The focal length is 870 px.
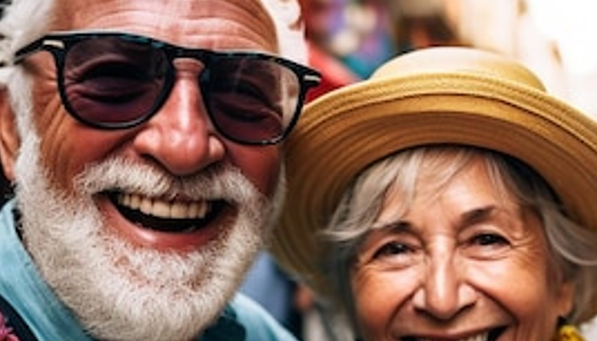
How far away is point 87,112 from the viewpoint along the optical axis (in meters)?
1.51

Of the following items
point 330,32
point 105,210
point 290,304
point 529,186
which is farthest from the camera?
point 330,32

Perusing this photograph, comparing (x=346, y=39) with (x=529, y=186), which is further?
(x=346, y=39)

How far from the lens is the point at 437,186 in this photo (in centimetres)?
177

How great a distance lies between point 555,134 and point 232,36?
2.17ft

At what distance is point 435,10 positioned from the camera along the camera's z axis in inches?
895

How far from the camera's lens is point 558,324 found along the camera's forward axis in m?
1.92

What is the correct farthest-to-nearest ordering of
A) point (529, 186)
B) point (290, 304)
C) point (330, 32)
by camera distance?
point (330, 32), point (290, 304), point (529, 186)

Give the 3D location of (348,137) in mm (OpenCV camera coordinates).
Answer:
(105, -70, 1835)

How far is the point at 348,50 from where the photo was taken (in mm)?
13136

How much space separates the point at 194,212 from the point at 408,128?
493 millimetres

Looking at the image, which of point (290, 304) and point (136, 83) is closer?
point (136, 83)

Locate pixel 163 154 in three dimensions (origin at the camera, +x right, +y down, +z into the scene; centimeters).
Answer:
(-23, -3, 150)

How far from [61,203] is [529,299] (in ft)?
3.03

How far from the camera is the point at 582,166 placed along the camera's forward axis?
1.80 metres

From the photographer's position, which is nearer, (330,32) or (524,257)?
(524,257)

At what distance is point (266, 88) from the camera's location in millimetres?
1670

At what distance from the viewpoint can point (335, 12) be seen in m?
12.4

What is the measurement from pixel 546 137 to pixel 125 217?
0.83 meters

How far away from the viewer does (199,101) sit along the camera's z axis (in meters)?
1.56

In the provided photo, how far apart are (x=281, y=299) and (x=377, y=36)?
1162 centimetres

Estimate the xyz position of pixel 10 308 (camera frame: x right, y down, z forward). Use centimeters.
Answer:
(-47, 23, 140)

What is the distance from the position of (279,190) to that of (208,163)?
27 centimetres
